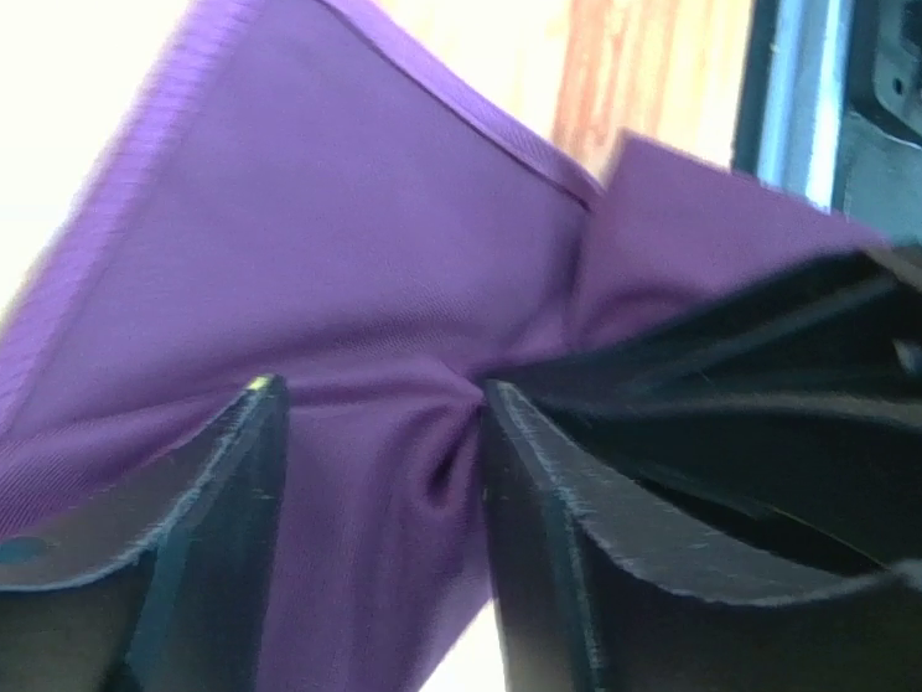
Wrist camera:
### Estimate how much forward motion is left before the fingertips draw even with the purple napkin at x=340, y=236.
The purple napkin: 3.5 centimetres.

### is it lined up with the purple napkin within 2.3 centimetres or not
Yes

